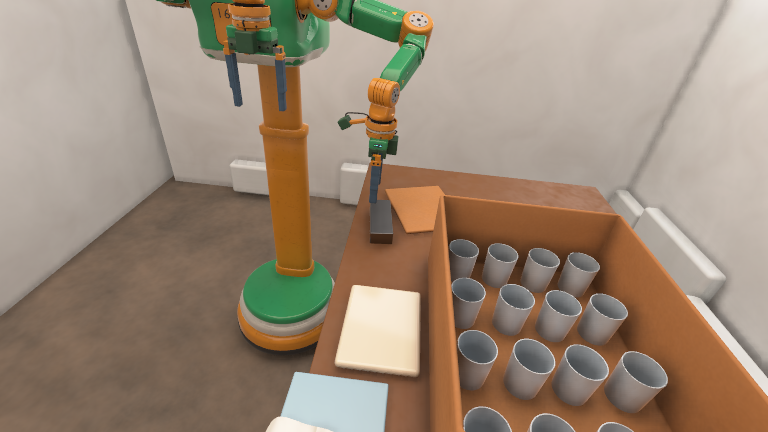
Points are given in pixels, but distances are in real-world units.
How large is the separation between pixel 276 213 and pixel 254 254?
0.653m

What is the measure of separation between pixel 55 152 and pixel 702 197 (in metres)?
2.925

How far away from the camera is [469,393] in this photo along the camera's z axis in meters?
0.528

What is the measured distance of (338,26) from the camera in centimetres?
184.7

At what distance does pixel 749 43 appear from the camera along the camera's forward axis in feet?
4.955

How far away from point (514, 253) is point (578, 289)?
0.444ft

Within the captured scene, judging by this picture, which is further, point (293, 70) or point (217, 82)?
point (217, 82)

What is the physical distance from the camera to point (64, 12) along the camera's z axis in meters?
1.609

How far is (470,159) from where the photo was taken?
7.151 feet

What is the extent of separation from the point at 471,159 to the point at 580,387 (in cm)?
179.4

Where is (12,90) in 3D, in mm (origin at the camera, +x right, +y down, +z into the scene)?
(-1459, -493, 1435)

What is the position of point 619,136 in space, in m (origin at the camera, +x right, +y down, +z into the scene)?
(1.303, -0.440, 2.023)

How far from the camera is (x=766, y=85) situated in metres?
1.418

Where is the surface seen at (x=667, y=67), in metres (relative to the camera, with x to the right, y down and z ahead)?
(1.406, -0.736, 1.813)

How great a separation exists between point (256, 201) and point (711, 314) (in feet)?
7.696

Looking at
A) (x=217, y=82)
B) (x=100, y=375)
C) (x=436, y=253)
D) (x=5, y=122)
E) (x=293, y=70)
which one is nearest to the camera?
(x=436, y=253)

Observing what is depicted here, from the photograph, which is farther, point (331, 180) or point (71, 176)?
point (331, 180)

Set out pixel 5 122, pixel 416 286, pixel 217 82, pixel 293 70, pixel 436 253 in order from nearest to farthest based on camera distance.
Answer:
1. pixel 436 253
2. pixel 416 286
3. pixel 293 70
4. pixel 5 122
5. pixel 217 82

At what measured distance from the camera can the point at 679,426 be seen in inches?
19.29

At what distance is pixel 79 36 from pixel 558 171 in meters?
2.557

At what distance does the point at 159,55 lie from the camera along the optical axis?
2.009m

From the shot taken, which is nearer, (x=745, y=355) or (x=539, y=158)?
(x=745, y=355)

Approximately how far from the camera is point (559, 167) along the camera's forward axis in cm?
215.6
